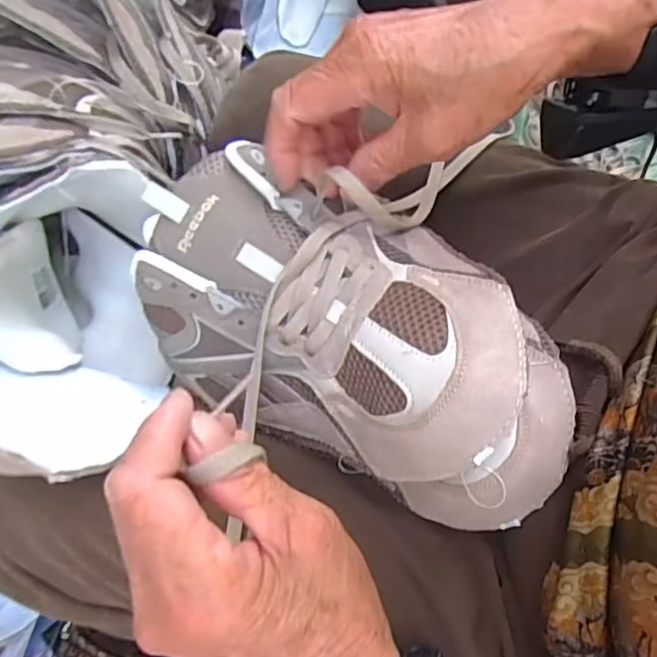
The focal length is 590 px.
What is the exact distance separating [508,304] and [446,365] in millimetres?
48

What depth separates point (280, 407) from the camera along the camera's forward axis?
33.4 cm

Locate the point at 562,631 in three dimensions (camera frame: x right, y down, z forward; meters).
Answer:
(0.105, 0.136, 0.239)

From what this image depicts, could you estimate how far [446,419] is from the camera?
250mm

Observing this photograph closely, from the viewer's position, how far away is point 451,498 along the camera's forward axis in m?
0.28

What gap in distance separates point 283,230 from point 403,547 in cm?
18.0

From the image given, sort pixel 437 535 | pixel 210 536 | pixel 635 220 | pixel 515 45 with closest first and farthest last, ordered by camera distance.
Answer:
pixel 210 536 → pixel 515 45 → pixel 437 535 → pixel 635 220

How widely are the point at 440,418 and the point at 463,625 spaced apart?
4.98 inches

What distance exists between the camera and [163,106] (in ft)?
1.37

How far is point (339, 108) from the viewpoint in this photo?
281 mm

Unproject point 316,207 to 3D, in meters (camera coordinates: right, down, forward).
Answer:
(-0.005, -0.061, 0.322)

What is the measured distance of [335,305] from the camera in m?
0.30

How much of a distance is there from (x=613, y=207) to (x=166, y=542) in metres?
0.34

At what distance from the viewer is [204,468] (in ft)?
0.65

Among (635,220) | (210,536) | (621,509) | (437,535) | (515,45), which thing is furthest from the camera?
(635,220)

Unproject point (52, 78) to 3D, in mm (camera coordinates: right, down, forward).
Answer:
(-159, -143, 393)

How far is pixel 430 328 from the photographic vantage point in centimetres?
26.7

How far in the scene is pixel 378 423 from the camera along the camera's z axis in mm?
279

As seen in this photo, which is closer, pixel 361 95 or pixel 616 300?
pixel 361 95

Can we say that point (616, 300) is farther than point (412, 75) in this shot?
Yes

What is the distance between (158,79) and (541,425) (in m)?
0.33

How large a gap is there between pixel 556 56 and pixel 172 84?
0.893ft
